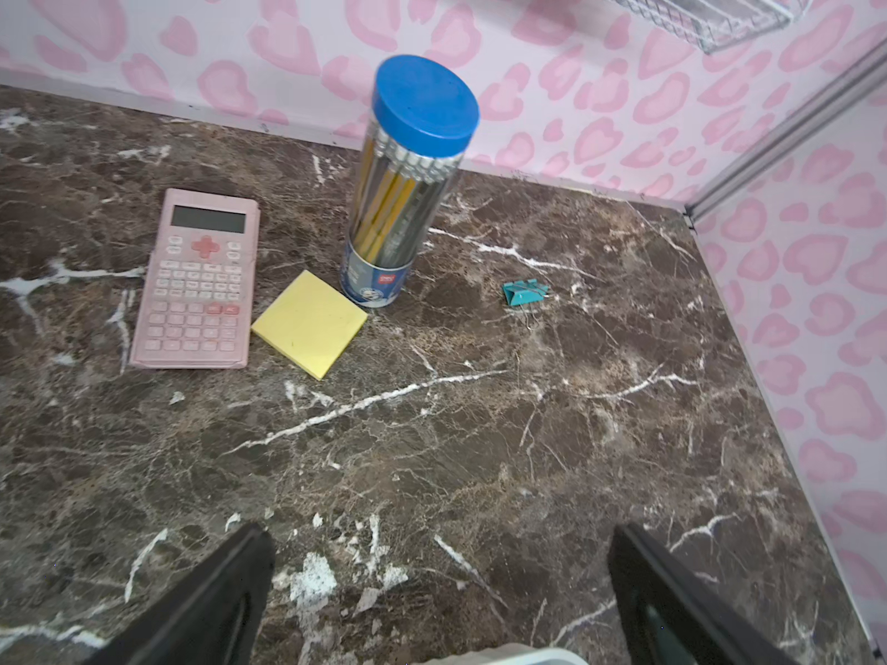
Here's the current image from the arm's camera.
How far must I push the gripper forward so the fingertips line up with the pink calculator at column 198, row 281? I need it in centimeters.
Only counting the approach direction, the pink calculator at column 198, row 281 is forward of the fingertip plane by 24.5 cm.
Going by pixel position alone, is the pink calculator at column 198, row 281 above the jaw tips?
Yes.
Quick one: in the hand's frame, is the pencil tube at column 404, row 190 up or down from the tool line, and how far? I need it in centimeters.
In the gripper frame, the vertical correction needed to align with the pencil tube at column 404, row 190 is 5.3 cm up.
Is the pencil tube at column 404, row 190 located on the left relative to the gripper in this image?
Yes
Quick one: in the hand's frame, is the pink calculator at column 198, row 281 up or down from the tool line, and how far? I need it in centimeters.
For the arm to point straight at the pink calculator at column 198, row 281, its up/down shift in the gripper frame is 2.2 cm down.
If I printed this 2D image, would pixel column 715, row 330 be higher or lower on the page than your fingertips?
In the 2D image, pixel column 715, row 330 appears higher than the fingertips.
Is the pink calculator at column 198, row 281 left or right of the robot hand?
With respect to the fingers, the pink calculator at column 198, row 281 is located on the left.
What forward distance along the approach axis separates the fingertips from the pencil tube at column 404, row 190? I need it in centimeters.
Projected onto the approach axis, the distance from the fingertips to the pencil tube at column 404, row 190 comes to 20.5 cm.
